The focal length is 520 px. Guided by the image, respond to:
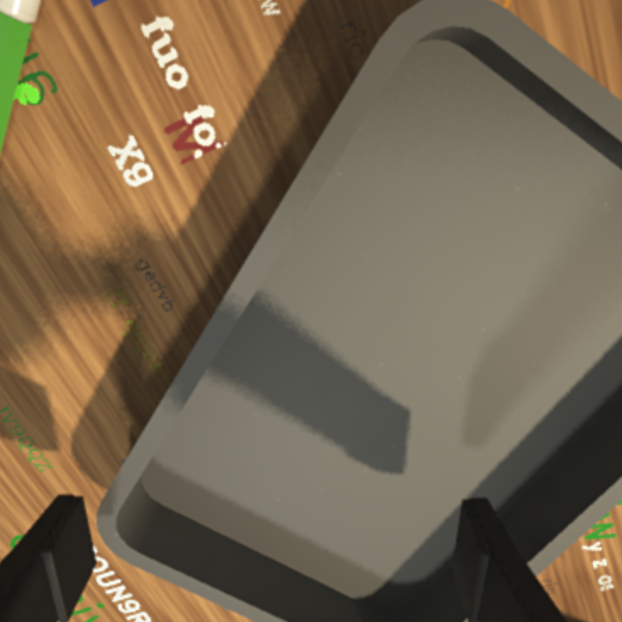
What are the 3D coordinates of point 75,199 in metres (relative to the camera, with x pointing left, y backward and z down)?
(0.059, -0.132, -0.028)

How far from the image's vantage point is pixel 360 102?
0.326ft

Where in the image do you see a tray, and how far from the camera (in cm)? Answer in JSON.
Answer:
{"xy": [449, 344], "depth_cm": 13.7}

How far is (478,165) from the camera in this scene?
12.1 cm

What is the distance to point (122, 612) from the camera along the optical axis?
18.5 cm

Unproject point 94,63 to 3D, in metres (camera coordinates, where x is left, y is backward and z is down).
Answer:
(0.049, -0.120, -0.056)

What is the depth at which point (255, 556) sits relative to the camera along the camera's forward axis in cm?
16.5

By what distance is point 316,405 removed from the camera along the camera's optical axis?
146 millimetres

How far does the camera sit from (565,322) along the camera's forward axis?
13.3 centimetres

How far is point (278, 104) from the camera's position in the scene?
12.1 centimetres

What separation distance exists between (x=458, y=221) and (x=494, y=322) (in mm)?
29

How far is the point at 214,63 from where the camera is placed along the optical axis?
0.390ft
